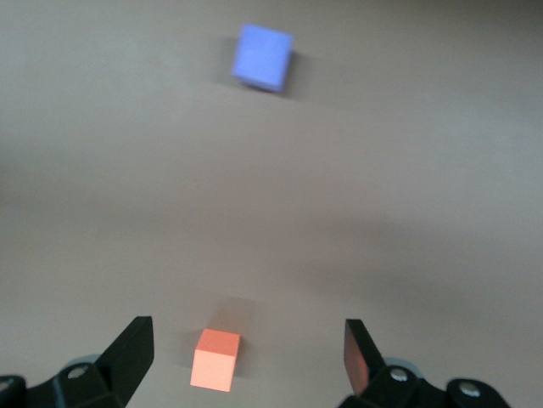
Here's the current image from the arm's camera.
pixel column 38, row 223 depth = 20.3 in
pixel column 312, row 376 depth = 21.9 in
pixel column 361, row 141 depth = 18.8 in
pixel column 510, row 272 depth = 20.0 in
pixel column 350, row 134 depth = 18.7 in
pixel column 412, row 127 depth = 18.6 in
